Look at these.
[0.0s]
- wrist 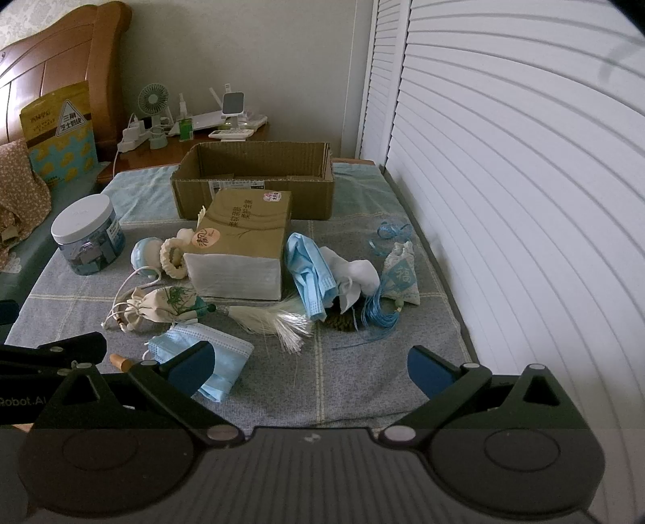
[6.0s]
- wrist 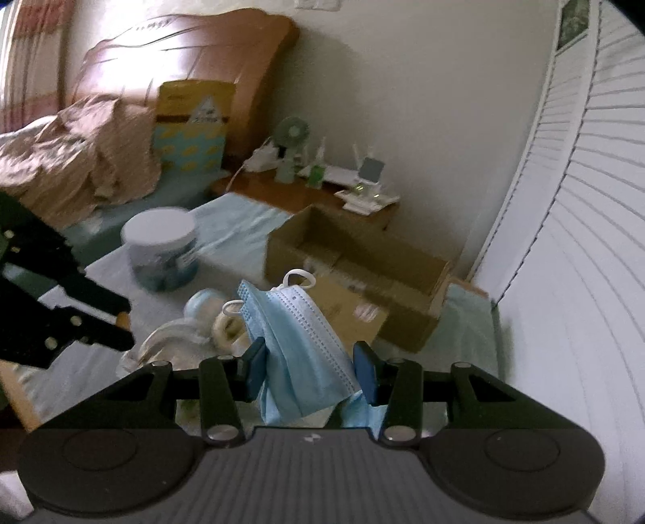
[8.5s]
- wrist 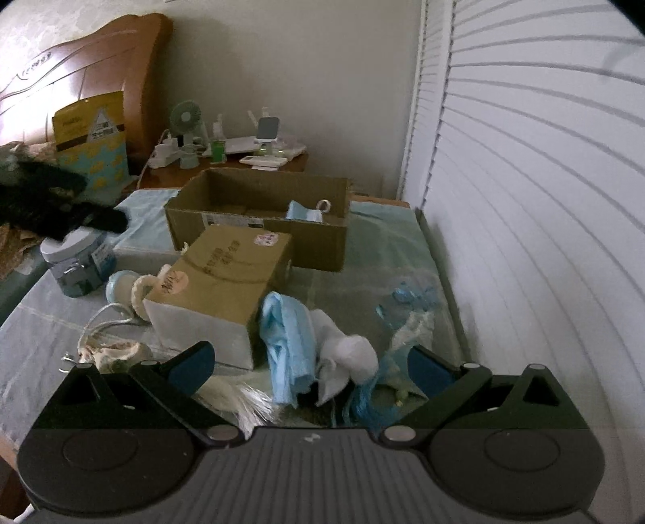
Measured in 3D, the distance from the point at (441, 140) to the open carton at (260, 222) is 333mm.
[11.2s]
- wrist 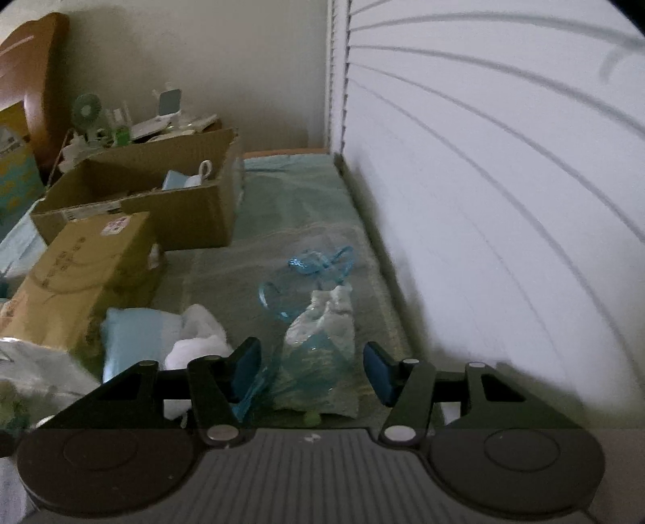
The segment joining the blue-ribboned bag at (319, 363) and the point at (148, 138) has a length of 865mm.
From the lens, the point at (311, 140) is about 916mm away.
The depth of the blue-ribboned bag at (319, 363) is 151mm.
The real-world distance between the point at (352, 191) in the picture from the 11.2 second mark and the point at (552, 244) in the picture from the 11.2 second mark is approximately 326mm.
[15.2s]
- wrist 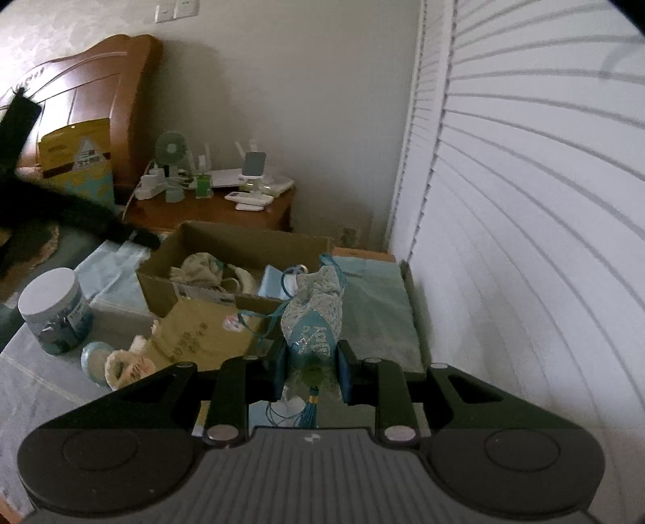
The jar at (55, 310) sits 252mm from the camera.
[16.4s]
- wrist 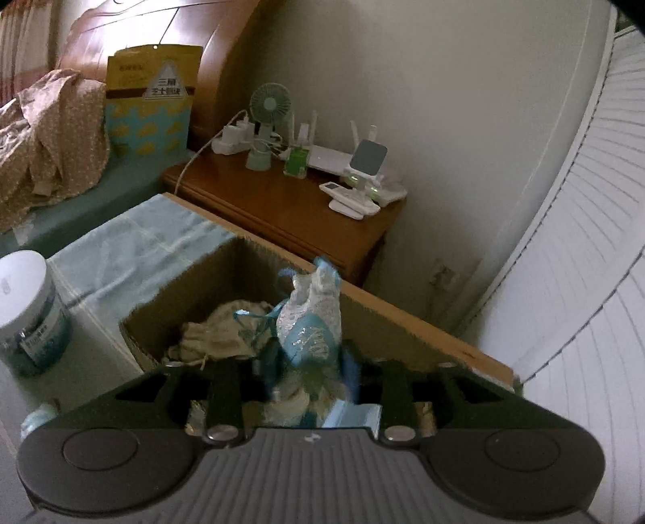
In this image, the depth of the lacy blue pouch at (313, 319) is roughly 136mm.
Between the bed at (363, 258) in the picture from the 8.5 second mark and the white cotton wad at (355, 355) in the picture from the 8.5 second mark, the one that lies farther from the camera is the bed.
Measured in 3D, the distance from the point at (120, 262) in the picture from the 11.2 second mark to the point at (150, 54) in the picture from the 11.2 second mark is 901mm.
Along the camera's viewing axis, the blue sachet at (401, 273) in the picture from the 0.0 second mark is 311mm out.
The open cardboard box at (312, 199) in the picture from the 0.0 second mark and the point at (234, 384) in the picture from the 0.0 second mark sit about 256mm from each other.
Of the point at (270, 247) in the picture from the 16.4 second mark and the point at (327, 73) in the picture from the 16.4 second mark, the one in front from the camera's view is the point at (270, 247) in the picture from the 16.4 second mark.
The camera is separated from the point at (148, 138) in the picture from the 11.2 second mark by 715mm.
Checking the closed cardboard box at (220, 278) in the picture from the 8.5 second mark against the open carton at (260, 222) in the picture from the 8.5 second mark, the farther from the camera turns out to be the open carton.
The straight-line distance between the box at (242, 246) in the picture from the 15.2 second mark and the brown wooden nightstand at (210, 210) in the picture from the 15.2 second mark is 411mm.
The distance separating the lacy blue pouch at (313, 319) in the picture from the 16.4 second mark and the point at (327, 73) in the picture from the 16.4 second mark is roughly 802mm.
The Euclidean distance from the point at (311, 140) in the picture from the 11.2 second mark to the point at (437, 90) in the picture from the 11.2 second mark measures 851mm.
